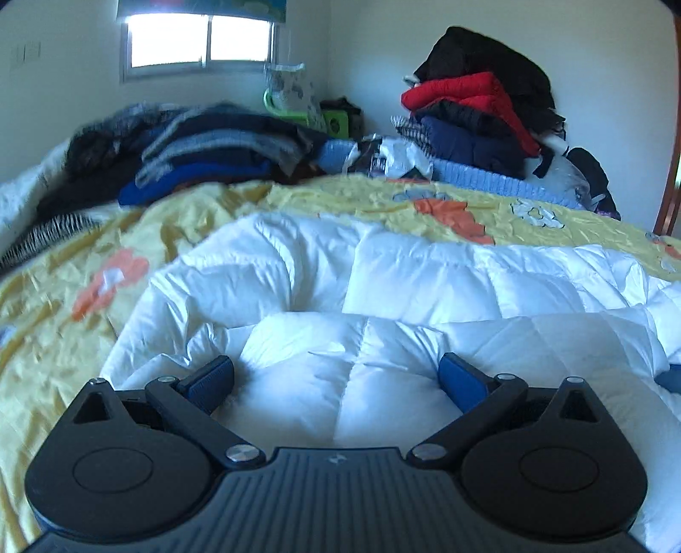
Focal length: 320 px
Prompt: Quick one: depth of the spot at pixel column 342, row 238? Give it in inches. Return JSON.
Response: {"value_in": 7.8}

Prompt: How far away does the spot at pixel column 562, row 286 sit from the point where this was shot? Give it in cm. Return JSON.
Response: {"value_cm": 18.0}

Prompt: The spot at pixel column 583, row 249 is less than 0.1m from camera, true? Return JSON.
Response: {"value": false}

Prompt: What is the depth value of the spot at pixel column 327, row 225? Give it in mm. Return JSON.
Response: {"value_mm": 209}

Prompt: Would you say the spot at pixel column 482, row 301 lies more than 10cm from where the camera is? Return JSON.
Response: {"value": true}

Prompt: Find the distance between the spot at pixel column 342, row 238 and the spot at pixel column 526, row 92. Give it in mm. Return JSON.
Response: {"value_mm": 1525}

